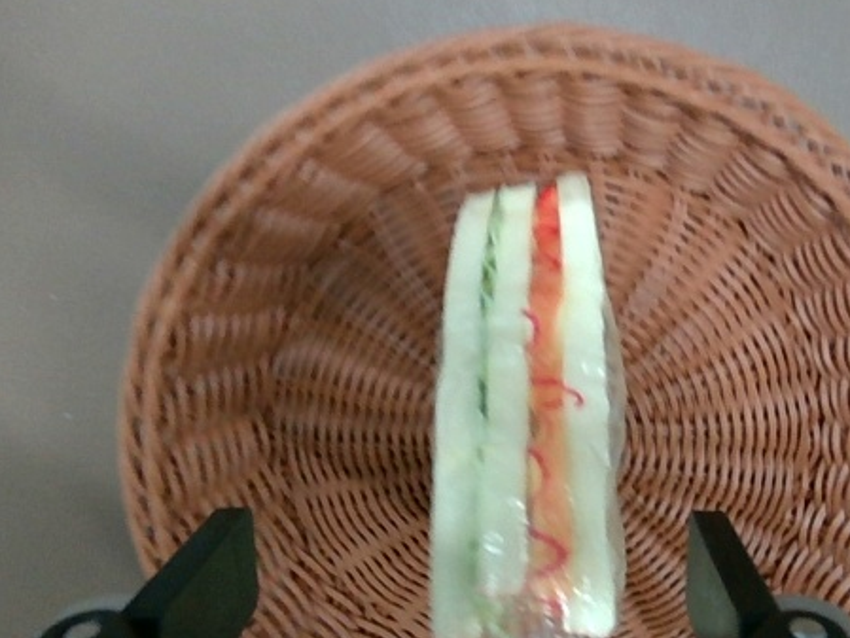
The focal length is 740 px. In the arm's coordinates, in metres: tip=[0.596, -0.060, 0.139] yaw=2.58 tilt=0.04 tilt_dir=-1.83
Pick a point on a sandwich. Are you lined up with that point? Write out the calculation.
Sandwich: pixel (531, 428)
Spot straight below the gripper: (485, 471)
Offset right in the image: about 0.011 m
Offset up in the image: about 0.008 m
Image right, in the arm's axes = (cos(yaw), sin(yaw)) = (cos(2.58), sin(2.58)) = (-0.846, 0.533)
Image up, in the arm's axes = (-sin(yaw), cos(yaw)) = (-0.533, -0.846)
Move = offset right * image right + offset up * image up = 0.011 * (-0.846, 0.533) + 0.008 * (-0.533, -0.846) = (-0.014, -0.001) m
Target = tip + move = (0.596, -0.060) + (-0.014, -0.001) = (0.582, -0.061) m
Distance to move = sqrt((-0.014)^2 + (-0.001)^2) = 0.014 m
Lined up (within 0.02 m)? 0.014 < 0.02, so yes
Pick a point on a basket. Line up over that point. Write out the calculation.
Basket: pixel (773, 279)
Spot straight below the gripper: (485, 471)
Offset right in the image: about 0.105 m
Offset up in the image: about 0.038 m
Image right, in the arm's axes = (cos(yaw), sin(yaw)) = (cos(2.58), sin(2.58)) = (-0.846, 0.533)
Image up, in the arm's axes = (-sin(yaw), cos(yaw)) = (-0.533, -0.846)
Move = offset right * image right + offset up * image up = 0.105 * (-0.846, 0.533) + 0.038 * (-0.533, -0.846) = (-0.109, 0.024) m
Target = tip + move = (0.596, -0.060) + (-0.109, 0.024) = (0.487, -0.036) m
Distance to move = sqrt((-0.109)^2 + 0.024^2) = 0.112 m
Already lined up (within 0.02 m)? 0.112 >= 0.02, so no
